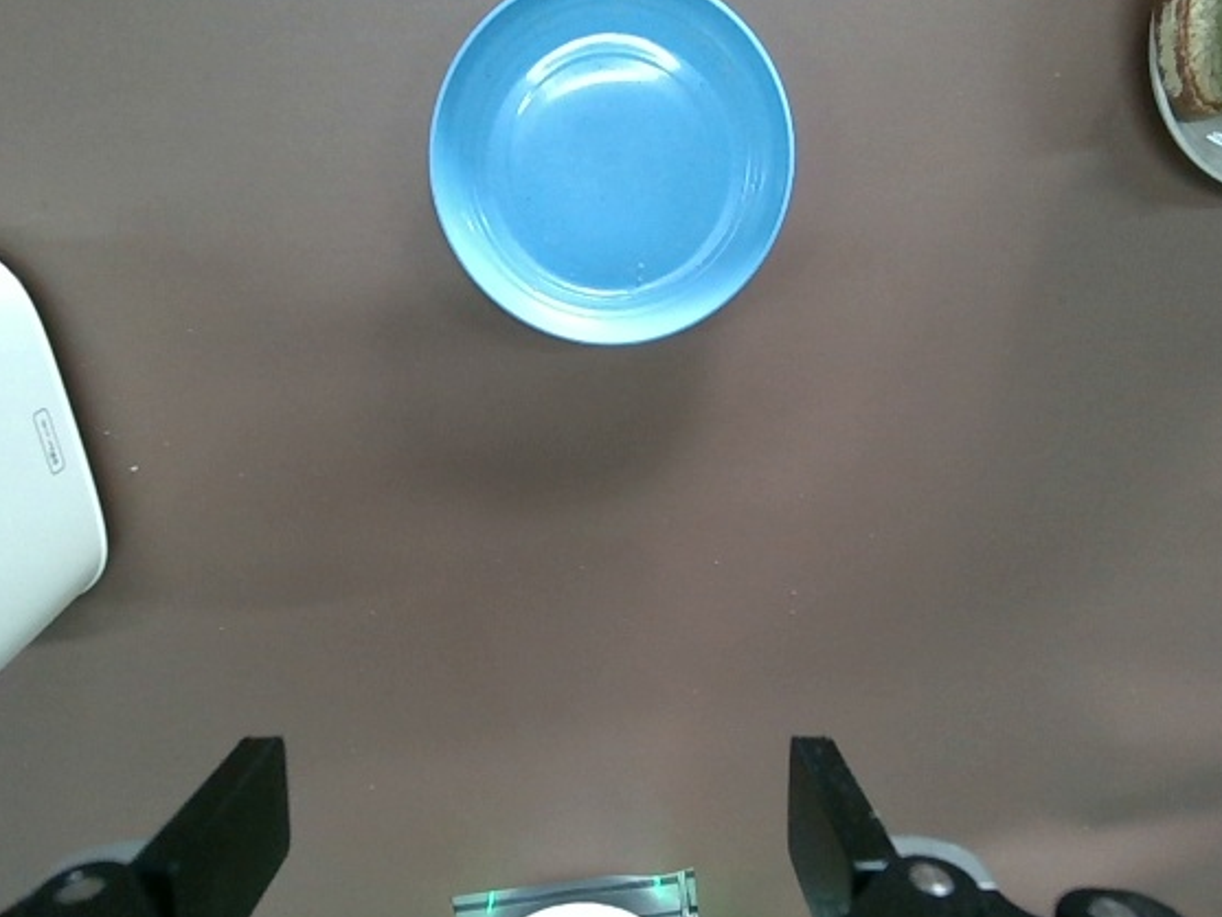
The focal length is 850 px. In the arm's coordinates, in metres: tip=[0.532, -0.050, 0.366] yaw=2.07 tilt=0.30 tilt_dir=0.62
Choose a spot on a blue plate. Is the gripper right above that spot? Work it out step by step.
Blue plate: at (615, 126)
Where the gripper would land: (552, 311)
Offset right in the picture ~ 0.039 m
Offset up in the picture ~ 0.099 m
Picture right, in the arm's axes = (cos(yaw), sin(yaw)) = (cos(2.07), sin(2.07)) = (-0.479, 0.878)
Picture up, in the arm's axes = (-sin(yaw), cos(yaw)) = (-0.878, -0.479)
Move = offset right * picture right + offset up * picture up = 0.039 * (-0.479, 0.878) + 0.099 * (-0.878, -0.479) = (-0.106, -0.013) m
Target = tip + move = (0.532, -0.050) + (-0.106, -0.013) = (0.426, -0.063) m
Distance to move = sqrt((-0.106)**2 + (-0.013)**2) = 0.107 m
Lined up (within 0.02 m)? 0.107 >= 0.02, so no
